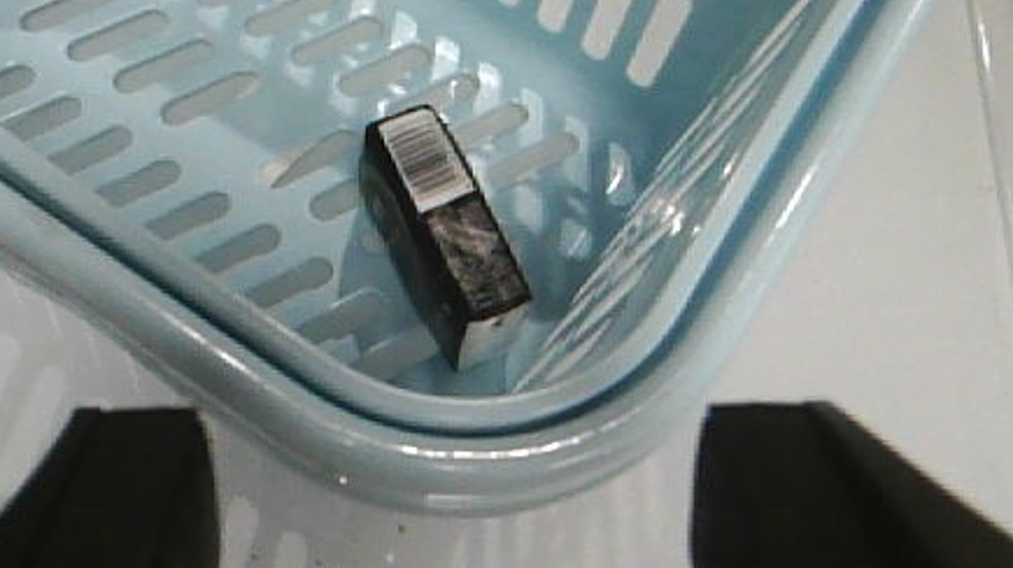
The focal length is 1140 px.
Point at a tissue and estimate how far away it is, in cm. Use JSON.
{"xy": [448, 238], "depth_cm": 34.1}
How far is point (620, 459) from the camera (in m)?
0.20
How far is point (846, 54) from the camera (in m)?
0.23
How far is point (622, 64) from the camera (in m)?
0.41
